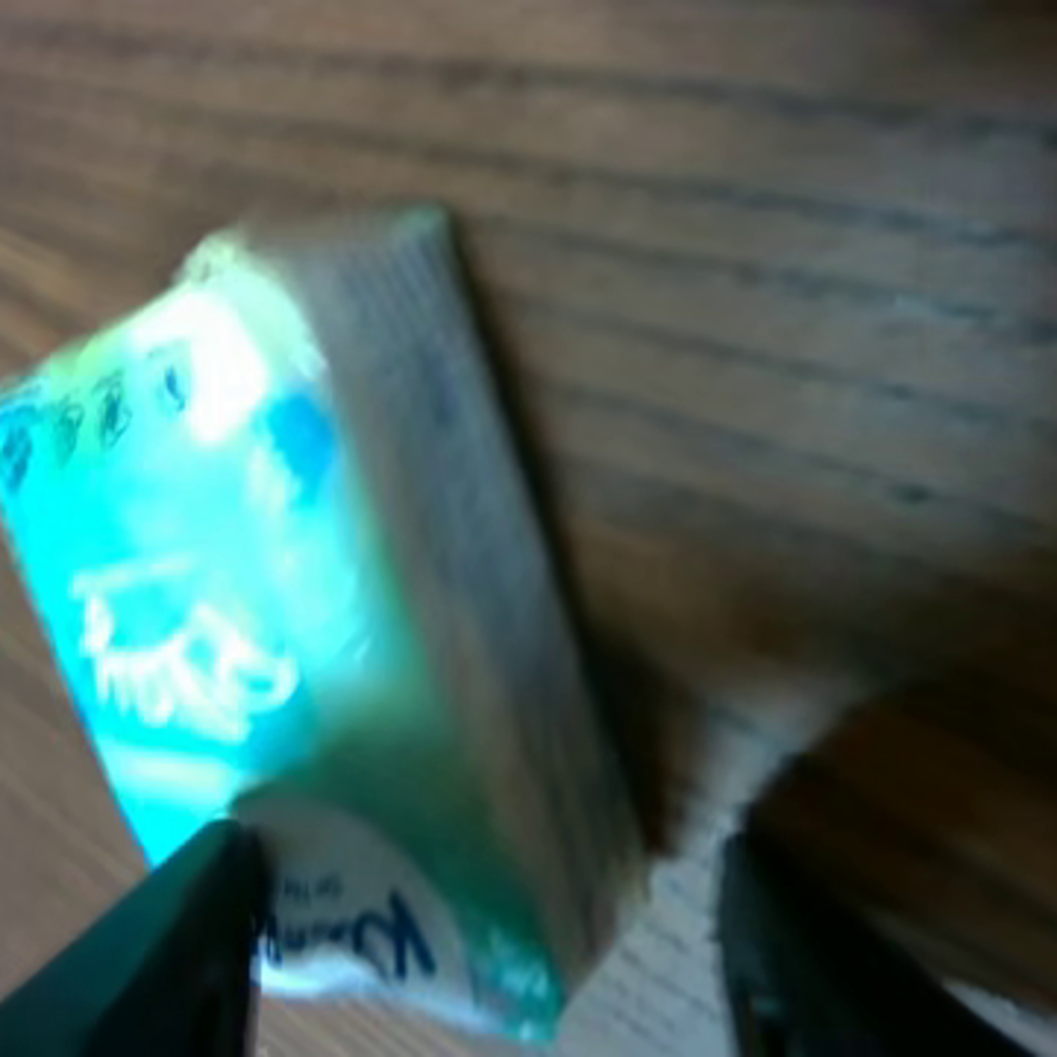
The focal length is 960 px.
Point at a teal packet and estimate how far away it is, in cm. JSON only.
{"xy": [248, 471], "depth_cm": 7.6}
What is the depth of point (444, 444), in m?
0.08
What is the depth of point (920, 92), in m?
0.07
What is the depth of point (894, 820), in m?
0.09
